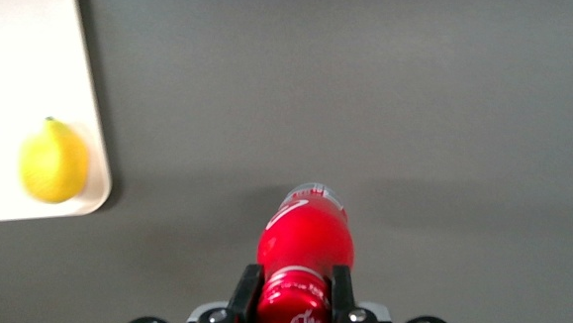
The physical width of the yellow lemon at (52, 157) comes out to 66 mm.
The depth of the yellow lemon at (52, 157) is 353 mm.
The actual distance between the bottle at (306, 238) and the yellow lemon at (52, 157) is close to 312 mm.
